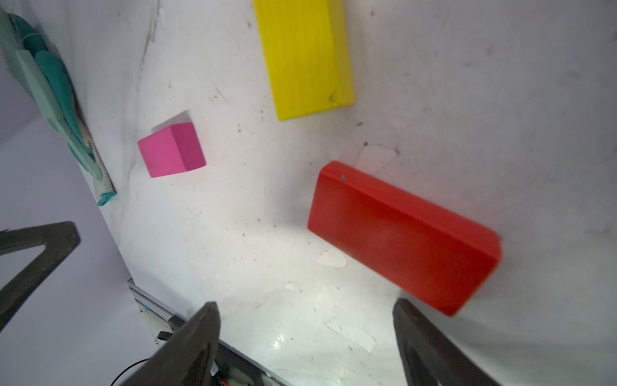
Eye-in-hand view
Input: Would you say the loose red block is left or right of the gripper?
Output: Right.
